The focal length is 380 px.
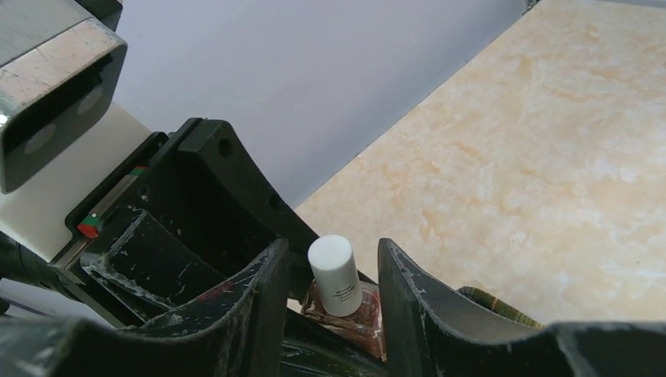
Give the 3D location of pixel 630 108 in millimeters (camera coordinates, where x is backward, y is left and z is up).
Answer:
(-443, -356, 96)

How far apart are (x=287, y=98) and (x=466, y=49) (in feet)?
1.185

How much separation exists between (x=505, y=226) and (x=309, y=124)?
364 millimetres

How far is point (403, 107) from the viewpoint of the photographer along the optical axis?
0.721 metres

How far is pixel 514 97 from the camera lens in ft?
1.801

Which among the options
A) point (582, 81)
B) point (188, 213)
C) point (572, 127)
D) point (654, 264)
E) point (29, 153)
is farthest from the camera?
point (582, 81)

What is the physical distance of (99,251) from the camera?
111mm

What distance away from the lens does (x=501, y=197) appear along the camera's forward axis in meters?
0.460

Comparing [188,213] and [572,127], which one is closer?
[188,213]

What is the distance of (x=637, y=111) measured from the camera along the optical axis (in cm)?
43.6

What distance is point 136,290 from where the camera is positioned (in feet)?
0.381

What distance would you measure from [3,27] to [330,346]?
5.34 inches

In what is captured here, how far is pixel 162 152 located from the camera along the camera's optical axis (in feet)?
0.464

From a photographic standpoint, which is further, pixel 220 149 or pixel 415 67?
pixel 415 67

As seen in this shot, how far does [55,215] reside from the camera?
0.121 metres

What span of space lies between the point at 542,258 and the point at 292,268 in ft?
1.080

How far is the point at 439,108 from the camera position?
61.8 centimetres

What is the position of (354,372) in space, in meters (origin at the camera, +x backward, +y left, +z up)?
(-0.155, -0.009, -0.075)

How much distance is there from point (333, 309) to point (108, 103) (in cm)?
10.5

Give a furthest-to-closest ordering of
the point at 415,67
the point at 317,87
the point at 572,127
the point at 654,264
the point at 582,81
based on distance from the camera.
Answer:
the point at 415,67 → the point at 317,87 → the point at 582,81 → the point at 572,127 → the point at 654,264

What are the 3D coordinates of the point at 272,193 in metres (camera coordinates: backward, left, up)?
(-0.164, 0.026, -0.002)

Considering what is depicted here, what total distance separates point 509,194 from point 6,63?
0.470 m

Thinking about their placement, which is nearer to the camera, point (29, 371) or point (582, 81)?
point (29, 371)
